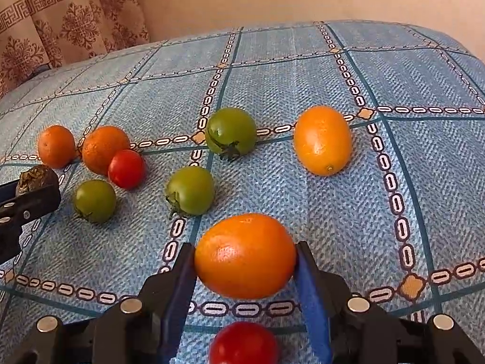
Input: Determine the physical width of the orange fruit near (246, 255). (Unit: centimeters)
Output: 3.8 cm
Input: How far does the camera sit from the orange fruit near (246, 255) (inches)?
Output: 3.9 in
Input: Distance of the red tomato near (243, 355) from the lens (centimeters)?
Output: 9.2 cm
